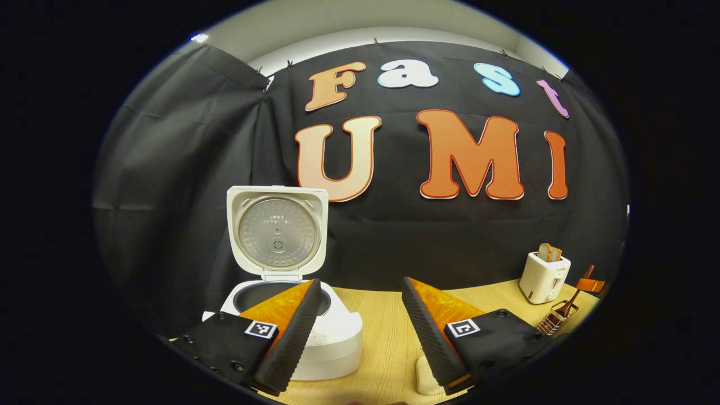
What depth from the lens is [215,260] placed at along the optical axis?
0.496 meters

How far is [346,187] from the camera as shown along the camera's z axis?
559mm

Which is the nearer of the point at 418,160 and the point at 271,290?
the point at 271,290

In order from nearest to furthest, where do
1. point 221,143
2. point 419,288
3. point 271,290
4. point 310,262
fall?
point 419,288 < point 271,290 < point 310,262 < point 221,143

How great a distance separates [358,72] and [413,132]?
0.420 metres

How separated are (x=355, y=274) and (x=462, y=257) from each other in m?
0.376

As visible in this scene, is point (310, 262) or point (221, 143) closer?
point (310, 262)

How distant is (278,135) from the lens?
71.9 cm

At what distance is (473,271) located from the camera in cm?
47.2

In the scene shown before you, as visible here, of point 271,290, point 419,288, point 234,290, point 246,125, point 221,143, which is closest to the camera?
point 419,288

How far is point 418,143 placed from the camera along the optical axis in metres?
0.474

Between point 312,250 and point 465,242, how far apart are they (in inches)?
17.36

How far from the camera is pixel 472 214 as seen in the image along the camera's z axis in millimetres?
444

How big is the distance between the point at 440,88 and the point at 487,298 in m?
0.830

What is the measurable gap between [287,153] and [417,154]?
51.3 centimetres

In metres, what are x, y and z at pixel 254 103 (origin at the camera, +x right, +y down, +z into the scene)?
(-0.574, -0.627, 0.713)

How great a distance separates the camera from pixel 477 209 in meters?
0.436

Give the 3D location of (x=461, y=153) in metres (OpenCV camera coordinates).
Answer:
(0.286, -0.160, 0.429)

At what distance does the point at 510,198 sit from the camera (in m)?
0.392

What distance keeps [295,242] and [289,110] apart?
0.680 meters

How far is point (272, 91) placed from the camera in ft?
2.431

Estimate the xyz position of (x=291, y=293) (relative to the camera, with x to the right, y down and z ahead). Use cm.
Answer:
(-5.2, 7.8, 11.5)

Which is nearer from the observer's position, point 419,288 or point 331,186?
point 419,288
